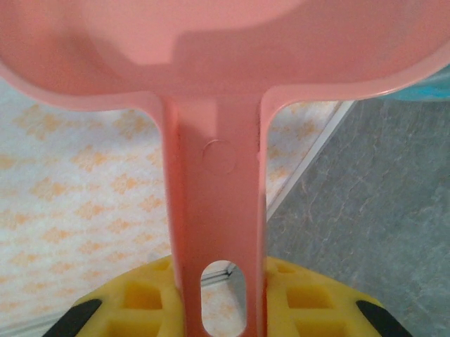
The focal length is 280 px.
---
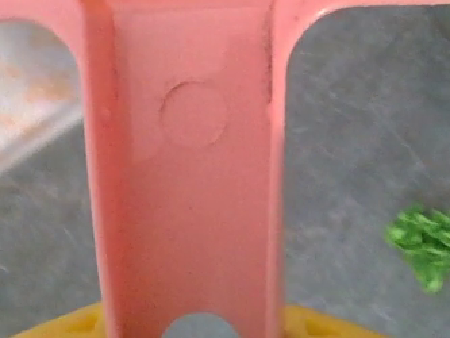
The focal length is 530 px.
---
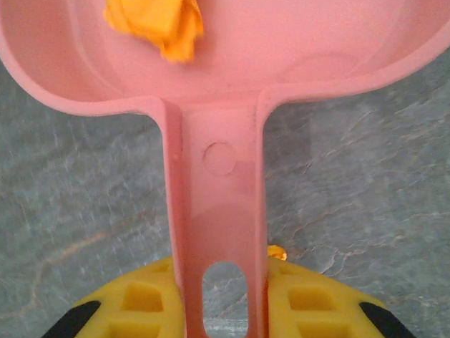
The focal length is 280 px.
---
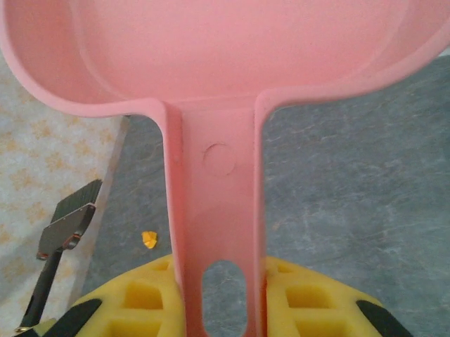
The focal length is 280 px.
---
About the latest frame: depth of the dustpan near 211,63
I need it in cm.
Approx. 10.8 cm

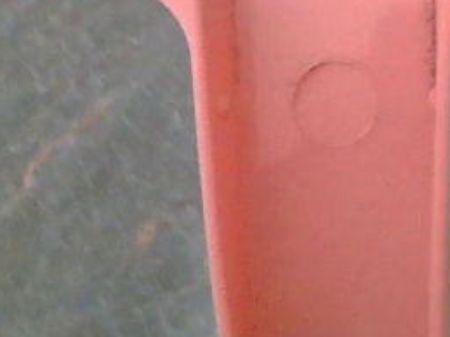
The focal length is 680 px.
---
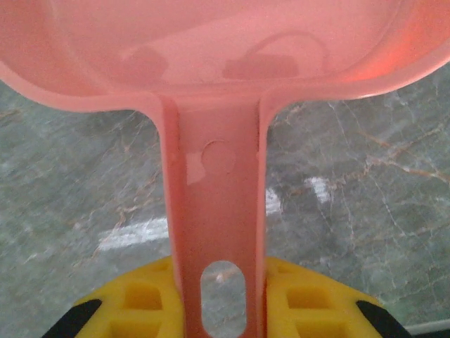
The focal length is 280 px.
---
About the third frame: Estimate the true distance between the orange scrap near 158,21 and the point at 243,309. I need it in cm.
Approx. 23.5 cm

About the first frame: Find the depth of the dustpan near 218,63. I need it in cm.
Approx. 10.1 cm

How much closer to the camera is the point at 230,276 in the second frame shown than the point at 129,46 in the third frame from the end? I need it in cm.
3.5 cm

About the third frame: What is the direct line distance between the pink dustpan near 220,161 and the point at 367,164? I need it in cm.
Approx. 20.9 cm

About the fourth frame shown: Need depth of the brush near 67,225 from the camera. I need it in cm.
Approx. 45.4 cm

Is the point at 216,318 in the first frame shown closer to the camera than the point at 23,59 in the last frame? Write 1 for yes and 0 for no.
0

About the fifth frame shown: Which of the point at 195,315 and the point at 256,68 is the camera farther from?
The point at 195,315

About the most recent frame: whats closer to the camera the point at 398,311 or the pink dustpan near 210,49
The pink dustpan near 210,49

